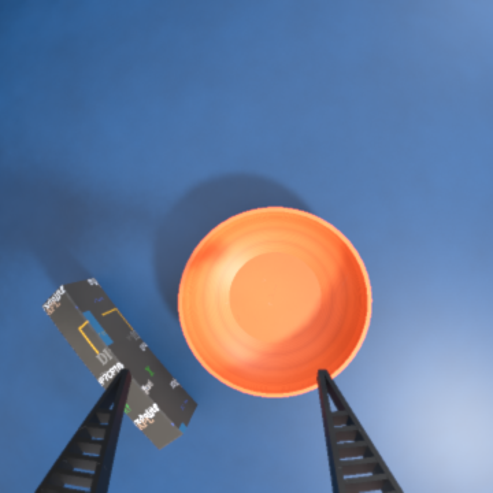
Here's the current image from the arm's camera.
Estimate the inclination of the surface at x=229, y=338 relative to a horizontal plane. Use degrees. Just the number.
34
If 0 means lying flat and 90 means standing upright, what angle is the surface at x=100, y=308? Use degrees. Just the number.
90
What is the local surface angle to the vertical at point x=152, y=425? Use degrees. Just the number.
90
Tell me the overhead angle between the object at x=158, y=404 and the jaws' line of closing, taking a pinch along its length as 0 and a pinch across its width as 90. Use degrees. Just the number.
51
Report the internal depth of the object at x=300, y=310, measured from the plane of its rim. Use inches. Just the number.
0.9
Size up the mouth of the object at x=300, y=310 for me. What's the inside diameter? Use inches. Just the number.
3.2
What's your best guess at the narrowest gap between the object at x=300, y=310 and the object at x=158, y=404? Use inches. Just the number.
1.0
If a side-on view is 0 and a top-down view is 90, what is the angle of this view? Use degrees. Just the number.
85
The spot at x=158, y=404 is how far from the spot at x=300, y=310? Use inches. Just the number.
3.2
